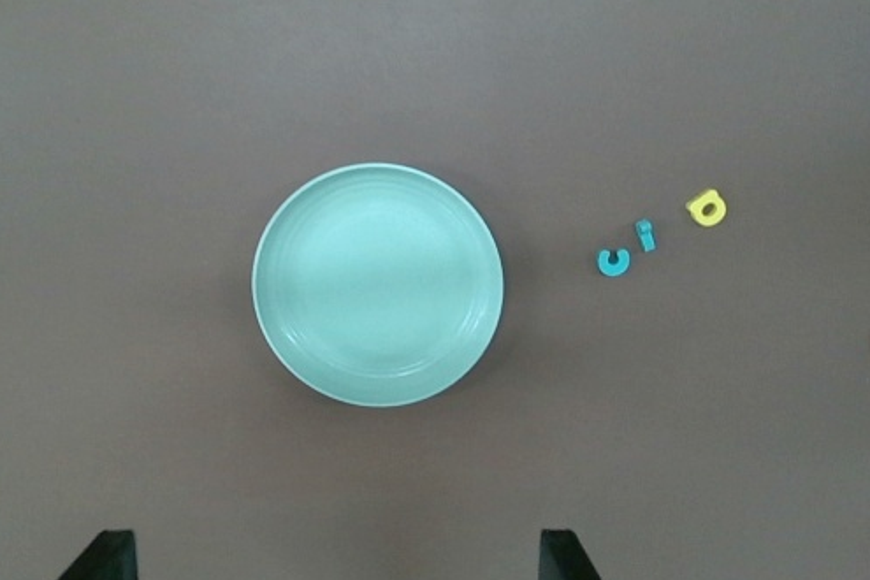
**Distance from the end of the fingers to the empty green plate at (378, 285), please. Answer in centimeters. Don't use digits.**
forty centimetres

